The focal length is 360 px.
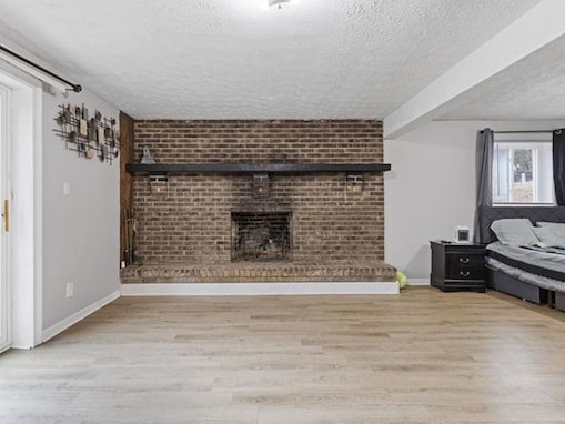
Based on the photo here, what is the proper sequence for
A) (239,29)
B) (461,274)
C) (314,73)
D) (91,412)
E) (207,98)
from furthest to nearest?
1. (461,274)
2. (207,98)
3. (314,73)
4. (239,29)
5. (91,412)

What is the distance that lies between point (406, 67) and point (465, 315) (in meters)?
2.48

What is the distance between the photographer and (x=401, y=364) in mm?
2517

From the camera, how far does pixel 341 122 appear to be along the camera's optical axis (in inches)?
196

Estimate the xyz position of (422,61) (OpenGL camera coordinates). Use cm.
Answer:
(115, 124, -298)

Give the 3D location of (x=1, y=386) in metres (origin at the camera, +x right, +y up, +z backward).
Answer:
(-1.72, -1.07, -2.11)

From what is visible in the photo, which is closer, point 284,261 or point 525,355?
point 525,355

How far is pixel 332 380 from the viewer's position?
89.3 inches

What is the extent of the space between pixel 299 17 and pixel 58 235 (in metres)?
2.64

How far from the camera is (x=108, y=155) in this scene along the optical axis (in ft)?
13.1

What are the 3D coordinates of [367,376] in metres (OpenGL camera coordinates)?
(0.54, -1.05, -2.32)

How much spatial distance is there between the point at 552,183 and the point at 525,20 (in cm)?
393

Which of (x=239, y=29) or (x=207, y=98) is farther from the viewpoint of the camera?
(x=207, y=98)

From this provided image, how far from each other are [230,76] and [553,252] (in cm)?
402

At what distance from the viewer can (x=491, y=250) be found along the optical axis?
4721 millimetres

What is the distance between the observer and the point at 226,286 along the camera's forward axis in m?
4.48

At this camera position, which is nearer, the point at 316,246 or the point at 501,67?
the point at 501,67

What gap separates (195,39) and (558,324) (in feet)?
13.1

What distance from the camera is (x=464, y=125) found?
17.0 ft

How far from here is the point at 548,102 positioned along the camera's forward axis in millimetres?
4339

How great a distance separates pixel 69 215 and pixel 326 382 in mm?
2654

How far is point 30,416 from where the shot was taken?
182 centimetres

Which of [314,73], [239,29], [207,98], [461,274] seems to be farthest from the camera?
[461,274]
